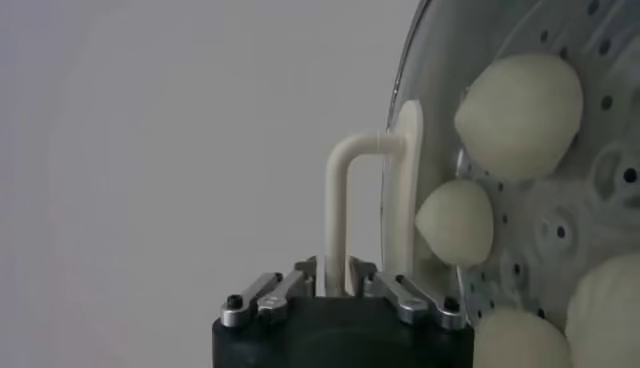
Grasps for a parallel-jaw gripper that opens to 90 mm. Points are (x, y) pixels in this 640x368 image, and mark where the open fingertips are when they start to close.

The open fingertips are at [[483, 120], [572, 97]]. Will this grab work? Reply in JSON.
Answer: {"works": true}

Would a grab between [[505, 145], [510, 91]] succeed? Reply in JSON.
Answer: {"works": false, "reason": "too_narrow"}

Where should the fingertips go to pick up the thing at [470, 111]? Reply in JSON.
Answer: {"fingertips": [[502, 186], [513, 47]]}

